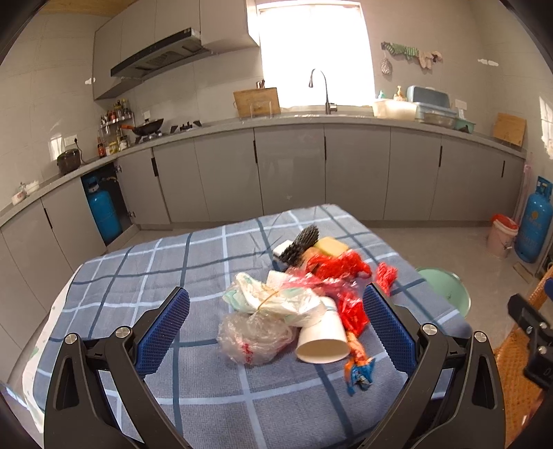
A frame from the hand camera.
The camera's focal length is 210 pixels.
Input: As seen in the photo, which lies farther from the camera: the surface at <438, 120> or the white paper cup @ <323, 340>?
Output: the surface at <438, 120>
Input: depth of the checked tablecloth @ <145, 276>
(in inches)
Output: 17.8 inches
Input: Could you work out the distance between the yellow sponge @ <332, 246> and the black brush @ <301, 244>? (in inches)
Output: 3.1 inches
